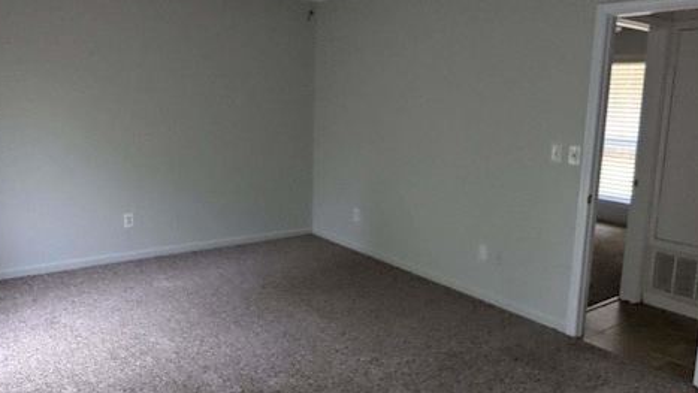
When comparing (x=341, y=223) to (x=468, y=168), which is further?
(x=341, y=223)

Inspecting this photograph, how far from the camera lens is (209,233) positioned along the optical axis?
527 centimetres

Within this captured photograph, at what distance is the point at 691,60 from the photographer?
3.86 metres

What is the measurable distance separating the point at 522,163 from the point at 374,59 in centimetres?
181

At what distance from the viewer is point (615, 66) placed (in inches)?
259

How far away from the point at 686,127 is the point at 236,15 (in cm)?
388

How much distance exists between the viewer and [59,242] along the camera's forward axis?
4485 mm

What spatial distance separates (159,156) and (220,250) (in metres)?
1.06

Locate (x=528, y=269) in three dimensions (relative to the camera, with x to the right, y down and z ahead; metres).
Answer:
(1.26, 0.51, 3.78)

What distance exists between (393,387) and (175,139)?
3.12 metres

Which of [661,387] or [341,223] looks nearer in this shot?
[661,387]

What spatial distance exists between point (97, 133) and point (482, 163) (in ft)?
10.2

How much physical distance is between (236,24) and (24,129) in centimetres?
199

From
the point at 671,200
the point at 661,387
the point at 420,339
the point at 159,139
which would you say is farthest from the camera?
the point at 159,139

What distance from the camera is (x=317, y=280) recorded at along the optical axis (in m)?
4.47

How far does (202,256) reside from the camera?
5.04 meters

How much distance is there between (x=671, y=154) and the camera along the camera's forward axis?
159 inches

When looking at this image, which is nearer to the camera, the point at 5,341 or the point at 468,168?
the point at 5,341

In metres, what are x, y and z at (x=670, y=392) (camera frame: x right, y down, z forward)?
(1.69, 1.03, 2.84)

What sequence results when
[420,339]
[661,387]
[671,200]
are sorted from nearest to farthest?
[661,387]
[420,339]
[671,200]

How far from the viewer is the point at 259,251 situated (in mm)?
5223

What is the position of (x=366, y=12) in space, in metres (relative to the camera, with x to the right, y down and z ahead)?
(0.16, -1.67, 4.90)

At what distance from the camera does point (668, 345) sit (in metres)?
3.46
